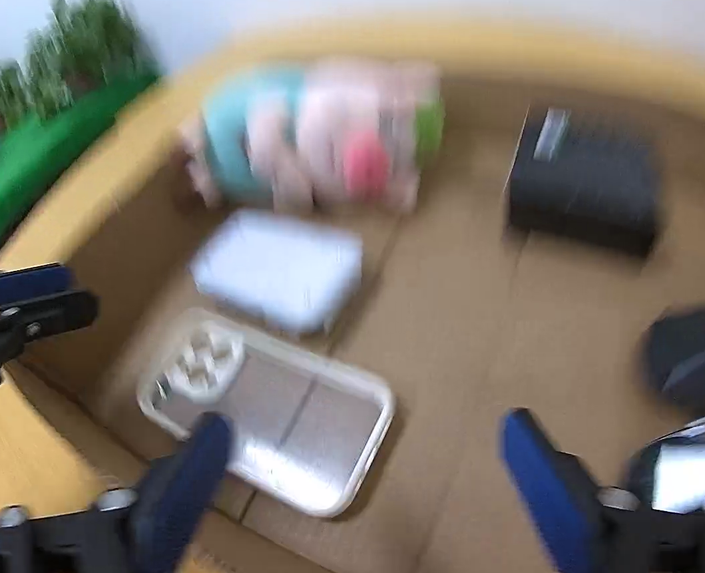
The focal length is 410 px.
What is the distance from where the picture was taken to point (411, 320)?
23.0cm

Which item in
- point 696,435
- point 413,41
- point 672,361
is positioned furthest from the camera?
point 413,41

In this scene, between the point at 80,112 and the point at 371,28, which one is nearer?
the point at 371,28

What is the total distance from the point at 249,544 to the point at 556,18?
0.791 meters

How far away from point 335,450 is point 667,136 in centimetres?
32.9

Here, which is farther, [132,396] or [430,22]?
[430,22]

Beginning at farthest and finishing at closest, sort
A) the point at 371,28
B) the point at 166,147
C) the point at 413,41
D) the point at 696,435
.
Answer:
the point at 371,28 → the point at 413,41 → the point at 166,147 → the point at 696,435

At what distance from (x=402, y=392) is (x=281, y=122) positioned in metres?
0.188

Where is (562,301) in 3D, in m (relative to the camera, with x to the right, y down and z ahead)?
(0.120, 0.008, 0.214)

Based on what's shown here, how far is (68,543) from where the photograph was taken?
2.11 inches

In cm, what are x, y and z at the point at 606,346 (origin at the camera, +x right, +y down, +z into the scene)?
(13.7, 3.1, 19.0)

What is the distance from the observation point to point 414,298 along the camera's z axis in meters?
0.240

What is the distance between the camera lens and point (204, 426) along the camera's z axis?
0.098m

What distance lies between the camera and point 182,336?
0.255 meters

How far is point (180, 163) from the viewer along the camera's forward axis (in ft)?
0.935

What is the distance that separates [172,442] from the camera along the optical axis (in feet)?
0.689

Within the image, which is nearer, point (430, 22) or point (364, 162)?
point (364, 162)

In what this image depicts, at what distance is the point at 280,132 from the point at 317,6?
647 mm

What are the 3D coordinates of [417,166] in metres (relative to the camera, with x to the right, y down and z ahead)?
(0.047, -0.089, 0.293)

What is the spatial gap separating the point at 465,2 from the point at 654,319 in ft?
2.157

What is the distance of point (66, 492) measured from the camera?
0.208 metres

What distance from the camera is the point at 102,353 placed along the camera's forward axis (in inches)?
10.21

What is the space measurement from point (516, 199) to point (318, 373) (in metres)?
0.154
